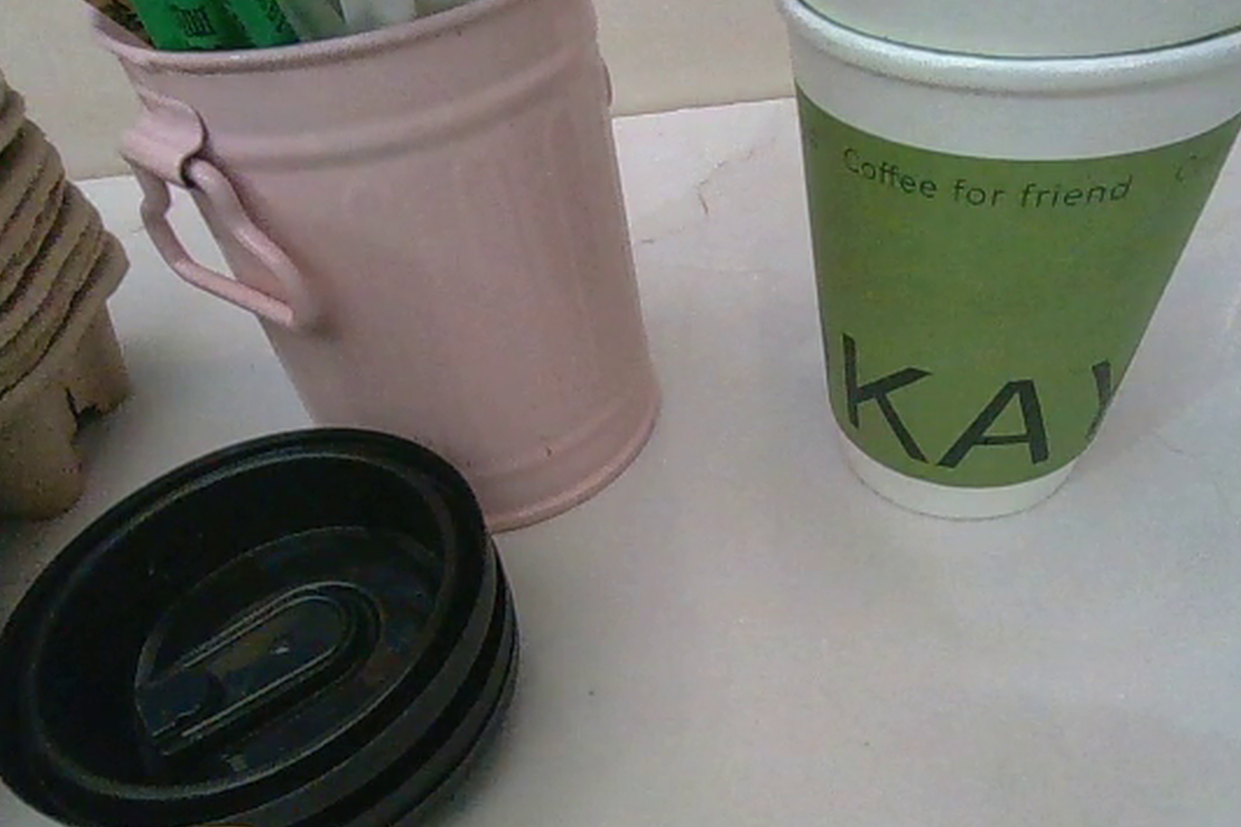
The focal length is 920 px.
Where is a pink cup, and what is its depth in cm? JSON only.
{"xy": [406, 189], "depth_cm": 16.2}
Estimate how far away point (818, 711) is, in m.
0.188
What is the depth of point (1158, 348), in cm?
25.4
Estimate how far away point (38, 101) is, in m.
0.398
